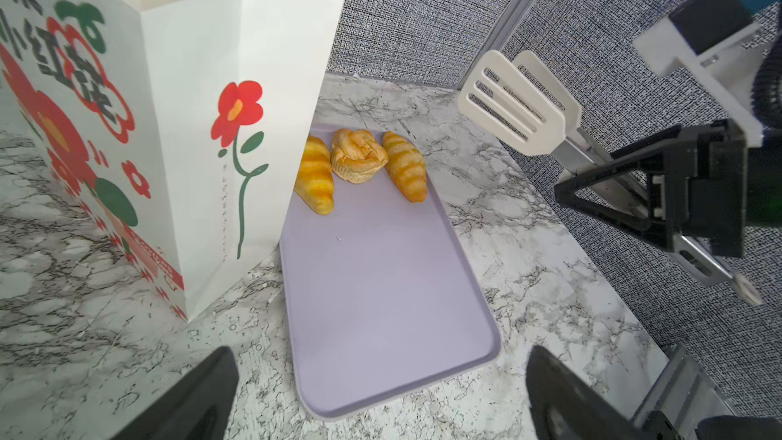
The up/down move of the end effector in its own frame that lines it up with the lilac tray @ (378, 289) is 0.18 m down.
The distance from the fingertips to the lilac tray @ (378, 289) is 0.28 m.
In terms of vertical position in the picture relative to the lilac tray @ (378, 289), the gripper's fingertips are further down.
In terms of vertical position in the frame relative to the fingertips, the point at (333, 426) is further down.
